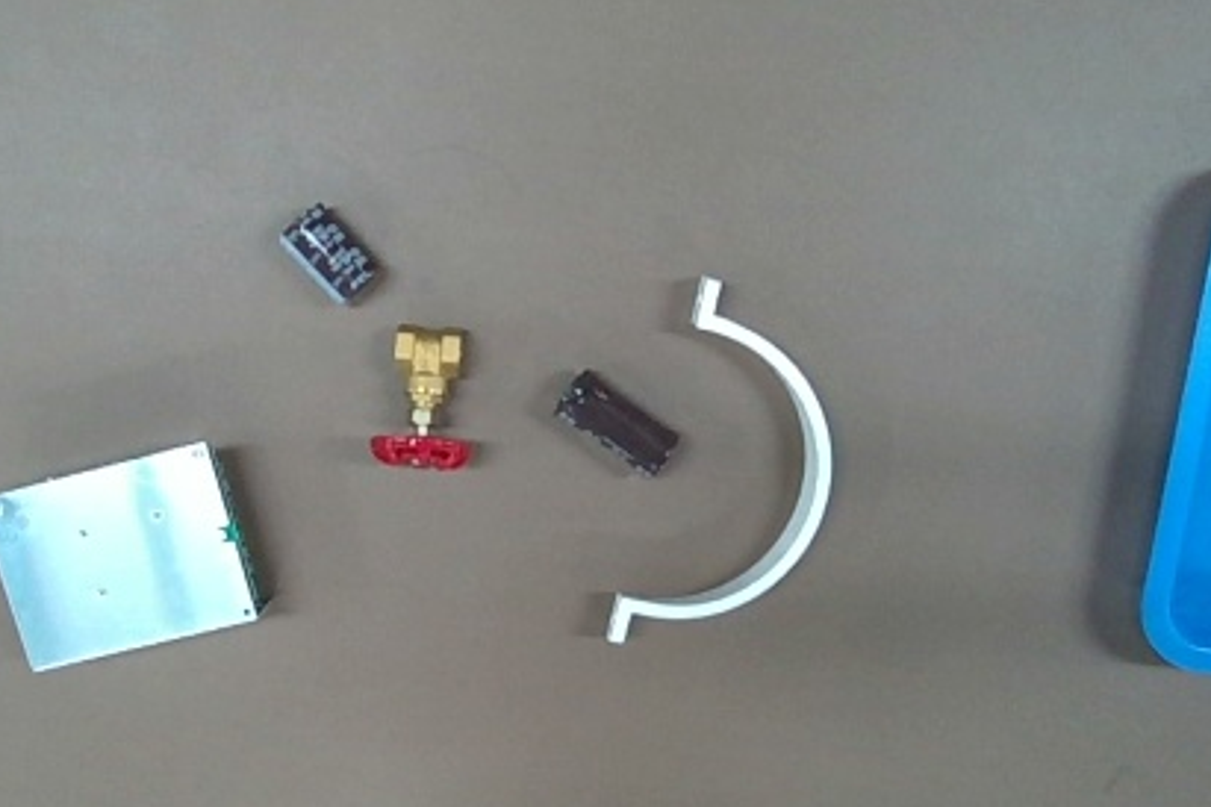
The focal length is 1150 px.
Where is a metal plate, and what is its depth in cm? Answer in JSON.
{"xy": [119, 555], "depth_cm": 60.2}
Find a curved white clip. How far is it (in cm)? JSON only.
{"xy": [820, 460], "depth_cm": 59.3}
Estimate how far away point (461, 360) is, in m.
0.61
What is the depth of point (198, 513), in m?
0.60
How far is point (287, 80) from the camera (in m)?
0.59
